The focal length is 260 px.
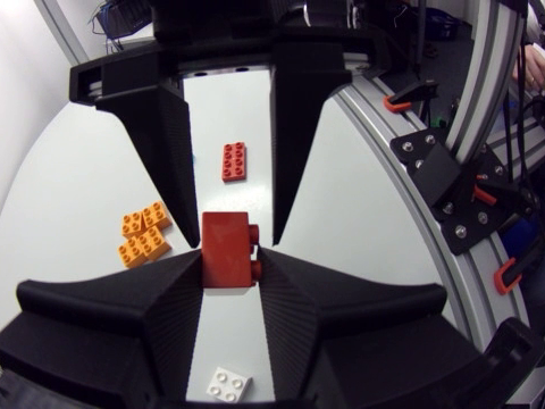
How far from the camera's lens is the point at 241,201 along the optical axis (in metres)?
0.325

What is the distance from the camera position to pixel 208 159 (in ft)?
1.227

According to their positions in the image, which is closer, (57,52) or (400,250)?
(400,250)

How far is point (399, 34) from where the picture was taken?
1282 mm

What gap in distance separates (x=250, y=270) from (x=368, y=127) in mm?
286

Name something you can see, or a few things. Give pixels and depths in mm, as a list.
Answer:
- chunky red plastic duplo brick (225, 238): 121 mm

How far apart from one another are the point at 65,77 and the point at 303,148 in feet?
4.228

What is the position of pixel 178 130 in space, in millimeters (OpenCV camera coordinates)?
(-41, -33, 105)

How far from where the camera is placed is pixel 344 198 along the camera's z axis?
0.307 m

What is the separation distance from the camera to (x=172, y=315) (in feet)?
0.198

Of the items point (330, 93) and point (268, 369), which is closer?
point (330, 93)

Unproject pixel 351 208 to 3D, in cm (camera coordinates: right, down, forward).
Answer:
(9.4, 0.6, 29.7)

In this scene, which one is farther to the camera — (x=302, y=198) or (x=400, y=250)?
(x=302, y=198)

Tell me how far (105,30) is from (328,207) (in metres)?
1.436

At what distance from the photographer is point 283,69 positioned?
0.290 ft

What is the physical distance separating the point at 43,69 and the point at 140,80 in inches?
45.07

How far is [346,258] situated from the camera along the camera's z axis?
267 millimetres

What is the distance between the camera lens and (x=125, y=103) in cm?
8.6
